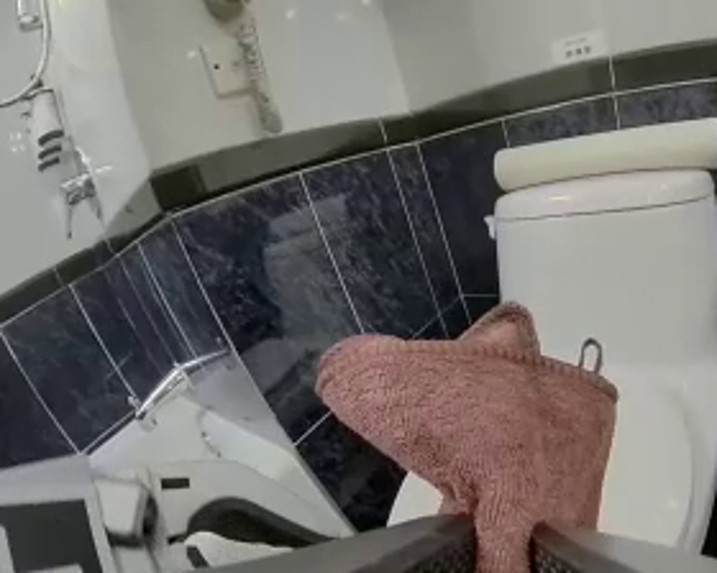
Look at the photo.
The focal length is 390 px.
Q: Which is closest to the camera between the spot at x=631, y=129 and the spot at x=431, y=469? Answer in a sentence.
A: Comparing the spot at x=631, y=129 with the spot at x=431, y=469, the nearer to the camera is the spot at x=431, y=469.
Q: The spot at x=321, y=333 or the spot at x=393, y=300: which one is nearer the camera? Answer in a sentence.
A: Of the spot at x=321, y=333 and the spot at x=393, y=300, nearest the camera position is the spot at x=321, y=333.
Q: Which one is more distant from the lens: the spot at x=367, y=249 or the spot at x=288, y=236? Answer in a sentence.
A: As for the spot at x=367, y=249 and the spot at x=288, y=236, the farther away is the spot at x=367, y=249.
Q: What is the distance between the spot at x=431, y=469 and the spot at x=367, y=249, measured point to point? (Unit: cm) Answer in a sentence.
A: The distance from the spot at x=431, y=469 to the spot at x=367, y=249 is 69.4 centimetres.
